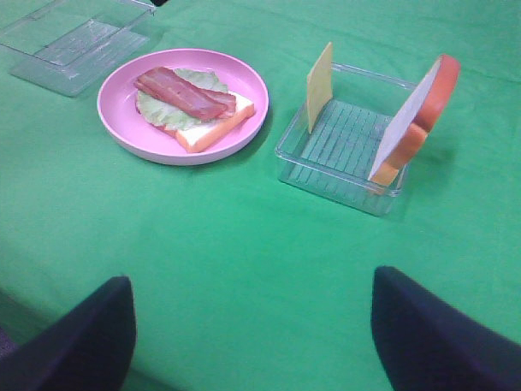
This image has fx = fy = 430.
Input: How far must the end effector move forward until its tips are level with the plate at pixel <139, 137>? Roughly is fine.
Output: about 39 centimeters
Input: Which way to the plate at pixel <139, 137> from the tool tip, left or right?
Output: left
